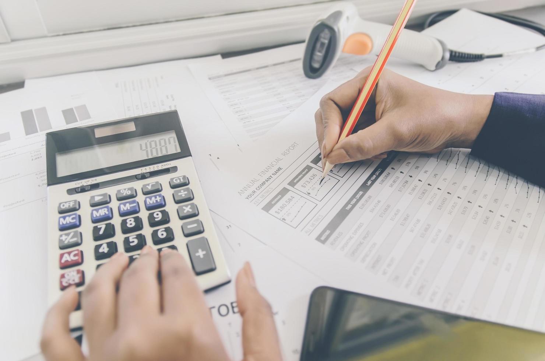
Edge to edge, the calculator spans 104 mm.
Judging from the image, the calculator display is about 85 mm long.
